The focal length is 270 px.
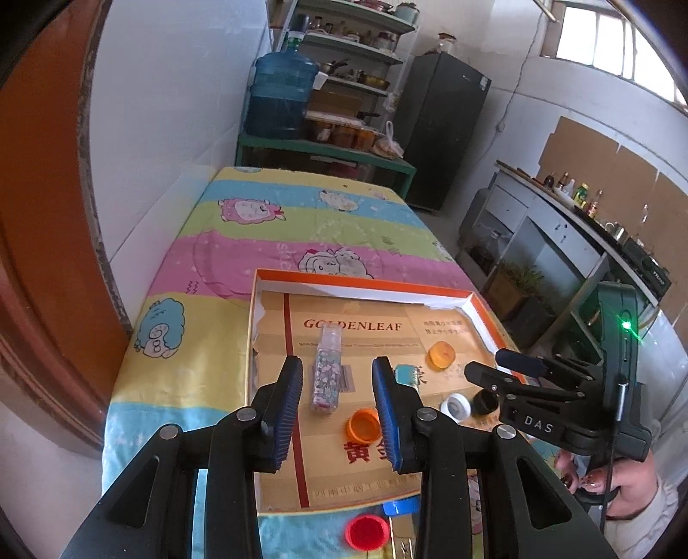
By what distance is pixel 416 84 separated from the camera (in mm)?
1627

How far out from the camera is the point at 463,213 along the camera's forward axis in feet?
7.200

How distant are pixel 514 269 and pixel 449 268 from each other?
3.711 ft

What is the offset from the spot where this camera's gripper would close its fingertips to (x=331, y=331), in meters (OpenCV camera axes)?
(-0.007, -0.001, 0.109)

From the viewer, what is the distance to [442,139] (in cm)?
185.5

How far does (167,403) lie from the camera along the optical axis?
16.8cm

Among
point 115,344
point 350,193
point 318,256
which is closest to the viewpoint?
point 115,344

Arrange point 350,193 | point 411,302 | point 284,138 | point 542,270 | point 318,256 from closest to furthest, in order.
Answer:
point 411,302
point 318,256
point 350,193
point 284,138
point 542,270

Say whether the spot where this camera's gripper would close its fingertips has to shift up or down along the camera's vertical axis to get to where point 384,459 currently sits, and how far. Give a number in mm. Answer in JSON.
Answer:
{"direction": "down", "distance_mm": 99}

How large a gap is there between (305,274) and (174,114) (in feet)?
0.897

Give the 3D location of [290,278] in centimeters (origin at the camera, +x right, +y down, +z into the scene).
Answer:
(-5.3, -1.7, 28.5)

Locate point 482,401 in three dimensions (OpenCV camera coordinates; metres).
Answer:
(0.152, 0.114, 0.235)

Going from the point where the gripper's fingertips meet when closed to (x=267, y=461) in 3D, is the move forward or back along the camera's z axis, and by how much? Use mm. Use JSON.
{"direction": "back", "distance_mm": 67}

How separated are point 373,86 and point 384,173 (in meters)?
0.840

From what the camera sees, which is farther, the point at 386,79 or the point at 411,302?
the point at 386,79

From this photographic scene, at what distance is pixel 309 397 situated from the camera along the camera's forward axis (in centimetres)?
21.0

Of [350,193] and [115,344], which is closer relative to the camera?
[115,344]

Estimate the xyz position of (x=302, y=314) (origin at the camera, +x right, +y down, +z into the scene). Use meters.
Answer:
(-0.038, 0.021, 0.281)

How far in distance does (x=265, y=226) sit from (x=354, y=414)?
31.9cm

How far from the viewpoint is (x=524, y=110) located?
137.9 centimetres

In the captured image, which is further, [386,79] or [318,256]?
[386,79]

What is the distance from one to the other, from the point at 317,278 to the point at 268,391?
0.675ft

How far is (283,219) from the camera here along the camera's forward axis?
0.432 metres

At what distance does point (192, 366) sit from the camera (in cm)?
20.0

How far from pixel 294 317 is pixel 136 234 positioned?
194 mm

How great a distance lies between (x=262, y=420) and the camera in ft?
0.248

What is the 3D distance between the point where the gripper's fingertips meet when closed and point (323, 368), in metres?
0.086
